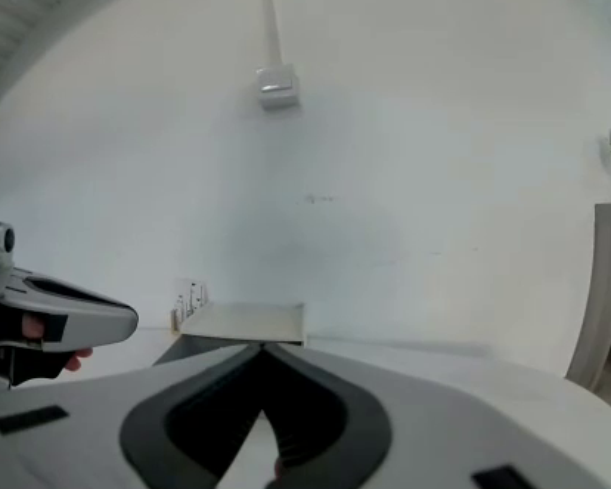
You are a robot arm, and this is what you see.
**Tell me the distance from the viewpoint to the spot at pixel [377, 102]. [cm]**
~44.9 cm

**Let me know the depth of the spot at pixel [446, 293]. [cm]**
~49.5 cm

**depth of the spot at pixel [400, 206]
[cm]**
~47.6 cm

**Could you estimate how far the spot at pixel [238, 151] is from the camera, in cm?**
~47.1 cm

**depth of the spot at pixel [188, 274]
[cm]**
~50.9 cm

